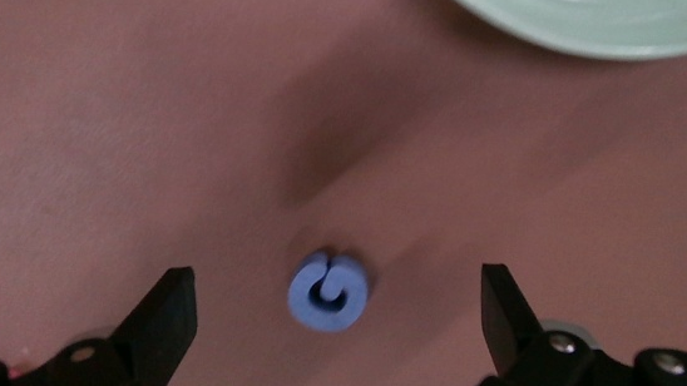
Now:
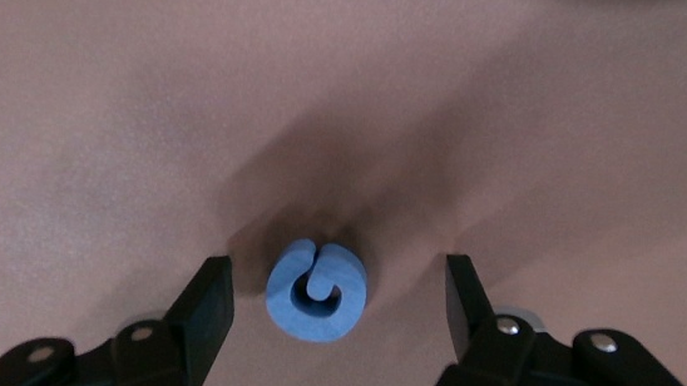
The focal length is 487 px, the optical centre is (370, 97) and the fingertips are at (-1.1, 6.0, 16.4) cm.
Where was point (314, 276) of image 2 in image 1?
[326, 282]
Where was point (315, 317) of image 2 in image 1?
[326, 313]
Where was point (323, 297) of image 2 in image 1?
[333, 298]
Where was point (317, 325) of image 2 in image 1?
[328, 319]
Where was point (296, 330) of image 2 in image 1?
[311, 323]
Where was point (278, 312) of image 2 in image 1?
[297, 309]
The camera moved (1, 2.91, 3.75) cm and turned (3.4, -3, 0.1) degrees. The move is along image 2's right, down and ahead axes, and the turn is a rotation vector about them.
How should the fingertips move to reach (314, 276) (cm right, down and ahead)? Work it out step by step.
In image 1: (326, 282)
Lens distortion: small
Corrected for the turn = (326, 282) rotated by (-3.4, 3, -0.1) degrees = (351, 315)
Parallax in y = 315 - 276 = 39 px
Pixels from centre = 315 - 97 = 218 px
Depth = (focal length · move down - pixels from centre · move ahead) / parallax = (487 · 2.91 - 218 · 3.75) / 39 = (1417.17 - 817.5) / 39 = 599.67 / 39 = 15.4 cm
Right of the camera = (x - centre x) · depth / focal length = (314 - 370) · 15.4 / 487 = -1.8 cm
Down from the camera = (y - centre y) · depth / focal length = (276 - 97) · 15.4 / 487 = 5.7 cm
From the fingertips = (right, down, depth) - fingertips = (-1.8, 5.7, 15.4) - (-1.1, 6.0, 16.4) = (-0.7, -0.3, -1.0) cm
Is that point where the fingertips would close? yes
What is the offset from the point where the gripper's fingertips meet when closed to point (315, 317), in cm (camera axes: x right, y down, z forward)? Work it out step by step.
In image 1: (326, 313)
Lens distortion: small
Corrected for the turn = (326, 313) rotated by (-3.4, 3, -0.1) degrees = (351, 348)
Parallax in x = 351 - 315 = 36 px
Pixels from centre = 351 - 370 = -19 px
Depth = (focal length · move right - pixels from centre · move ahead) / parallax = (487 · 1 - (-19) · 3.75) / 36 = (487 - (-71.25)) / 36 = 558.25 / 36 = 15.5 cm
Right of the camera = (x - centre x) · depth / focal length = (315 - 370) · 15.5 / 487 = -1.8 cm
Down from the camera = (y - centre y) · depth / focal length = (317 - 97) · 15.5 / 487 = 7.0 cm
From the fingertips = (right, down, depth) - fingertips = (-1.8, 7.0, 15.5) - (-1.1, 6.0, 16.4) = (-0.7, 1.0, -0.9) cm
Is that point where the fingertips would close? yes
